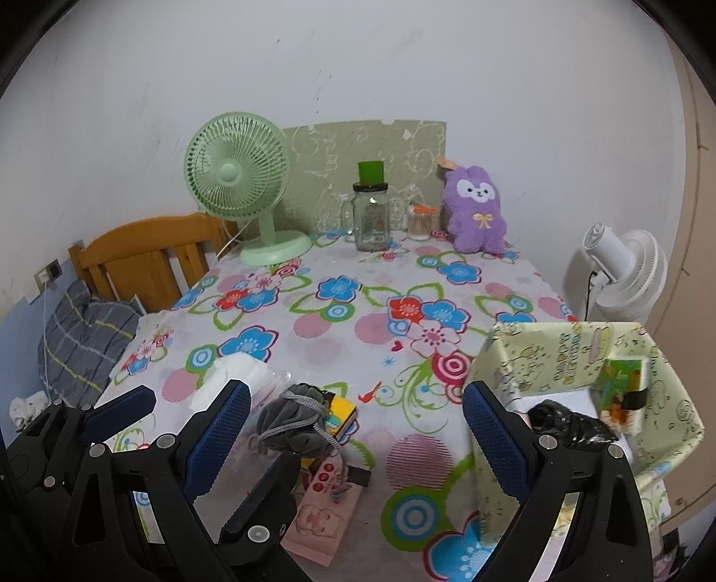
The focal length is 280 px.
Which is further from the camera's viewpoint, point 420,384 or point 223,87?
point 223,87

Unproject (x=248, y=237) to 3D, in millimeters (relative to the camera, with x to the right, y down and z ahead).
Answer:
(-306, -197, 726)

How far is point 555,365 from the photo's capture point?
20.2 centimetres

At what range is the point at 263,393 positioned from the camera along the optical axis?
0.827ft

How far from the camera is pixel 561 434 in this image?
0.162m

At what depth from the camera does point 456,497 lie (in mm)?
174

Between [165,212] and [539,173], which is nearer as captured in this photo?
[539,173]

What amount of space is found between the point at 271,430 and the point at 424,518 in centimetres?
13.7

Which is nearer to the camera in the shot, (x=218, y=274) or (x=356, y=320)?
(x=356, y=320)

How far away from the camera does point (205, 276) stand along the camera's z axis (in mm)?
548

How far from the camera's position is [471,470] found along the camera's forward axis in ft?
0.627

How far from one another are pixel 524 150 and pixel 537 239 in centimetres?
26.2

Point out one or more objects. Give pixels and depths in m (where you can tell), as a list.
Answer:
- yellow box (338, 414): 0.230 m
- green carton (622, 390)
- yellow-green patterned box (582, 358): 0.196 m

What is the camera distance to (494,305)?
0.387 metres

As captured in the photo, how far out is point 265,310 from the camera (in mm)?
419

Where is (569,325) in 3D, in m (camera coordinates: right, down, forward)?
(0.187, 0.016, 0.187)

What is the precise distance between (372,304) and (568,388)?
29.1cm

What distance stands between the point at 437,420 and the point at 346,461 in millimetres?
95
